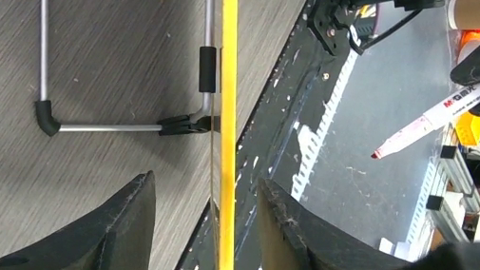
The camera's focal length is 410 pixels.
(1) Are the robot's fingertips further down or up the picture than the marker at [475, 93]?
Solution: Down.
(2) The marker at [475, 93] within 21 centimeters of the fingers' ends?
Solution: Yes.
